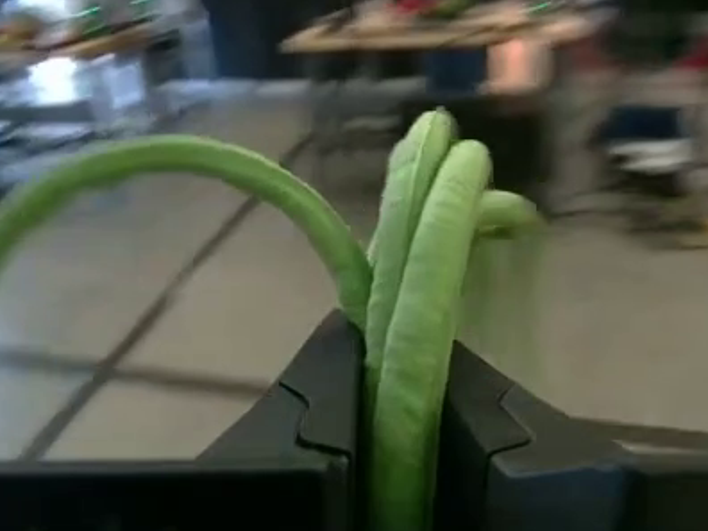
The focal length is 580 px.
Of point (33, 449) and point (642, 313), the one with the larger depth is point (642, 313).
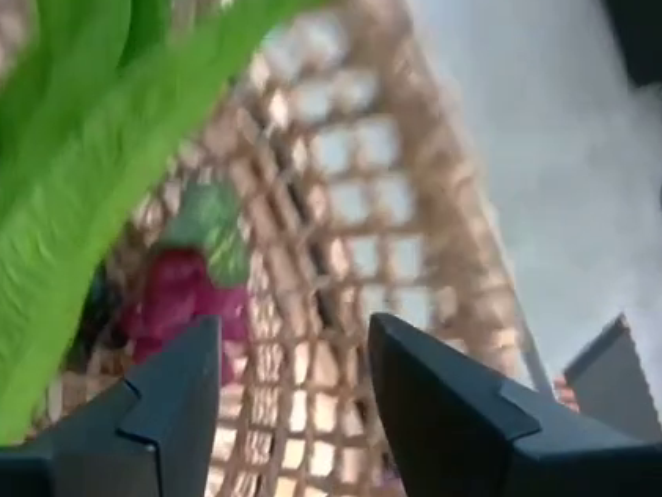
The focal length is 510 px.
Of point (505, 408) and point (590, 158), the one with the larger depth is point (590, 158).
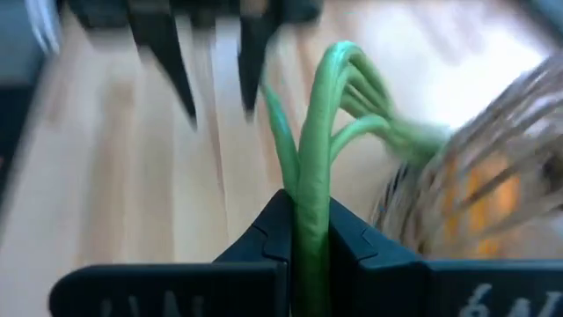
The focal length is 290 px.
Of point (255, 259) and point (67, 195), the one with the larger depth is point (67, 195).
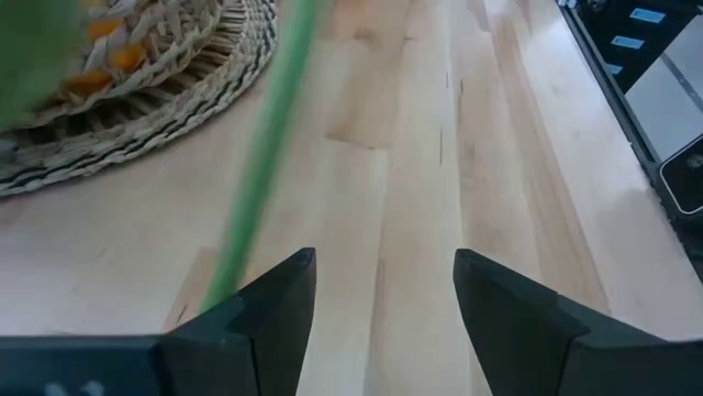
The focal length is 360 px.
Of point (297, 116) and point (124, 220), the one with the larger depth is point (297, 116).
